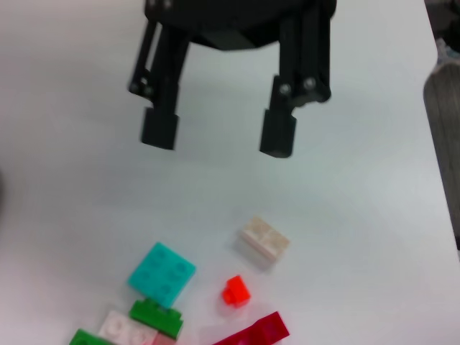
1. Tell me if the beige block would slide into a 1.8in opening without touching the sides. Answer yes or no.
Yes
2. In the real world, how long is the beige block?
I'd put the beige block at 1.2in.
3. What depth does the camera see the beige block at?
About 11.2in.
